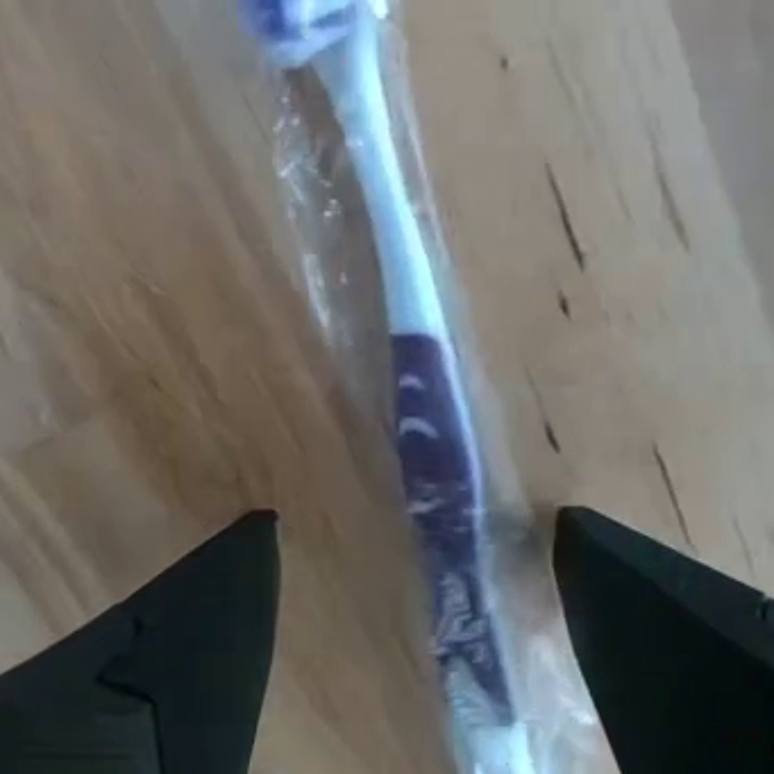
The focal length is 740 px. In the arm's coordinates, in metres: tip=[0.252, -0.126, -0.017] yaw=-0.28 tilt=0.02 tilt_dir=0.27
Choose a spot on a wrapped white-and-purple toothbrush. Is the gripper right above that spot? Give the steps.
Wrapped white-and-purple toothbrush: pixel (414, 409)
Where the gripper would land: (430, 532)
Error right in the picture ≈ -0.004 m
Error up in the picture ≈ 0.021 m
Picture right, in the arm's axes = (cos(yaw), sin(yaw)) = (cos(-0.28), sin(-0.28)) = (0.961, -0.276)
Picture up, in the arm's axes = (-sin(yaw), cos(yaw)) = (0.276, 0.961)
Move = error right × picture right + error up × picture up = -0.004 × (0.961, -0.276) + 0.021 × (0.276, 0.961) = (0.002, 0.021) m
Target = tip + move = (0.252, -0.126) + (0.002, 0.021) = (0.254, -0.105) m
Distance to move = √(0.002² + 0.021²) = 0.021 m
Lined up (within 0.02 m)? 0.021 ≥ 0.02, so no
